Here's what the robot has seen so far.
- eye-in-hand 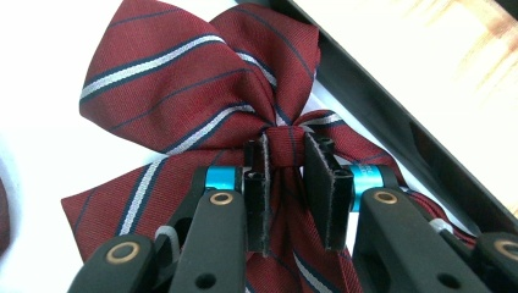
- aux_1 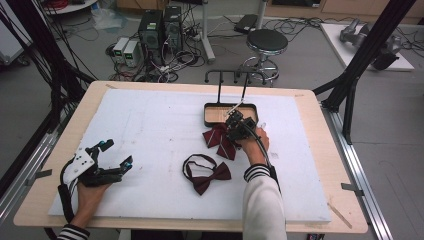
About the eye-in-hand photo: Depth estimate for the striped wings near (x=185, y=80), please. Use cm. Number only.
9.6
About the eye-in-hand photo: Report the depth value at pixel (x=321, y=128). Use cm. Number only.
9.8
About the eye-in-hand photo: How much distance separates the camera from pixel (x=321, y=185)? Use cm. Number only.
8.3
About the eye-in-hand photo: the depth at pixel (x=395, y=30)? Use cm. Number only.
13.0
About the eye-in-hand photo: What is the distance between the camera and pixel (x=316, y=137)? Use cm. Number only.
9.2
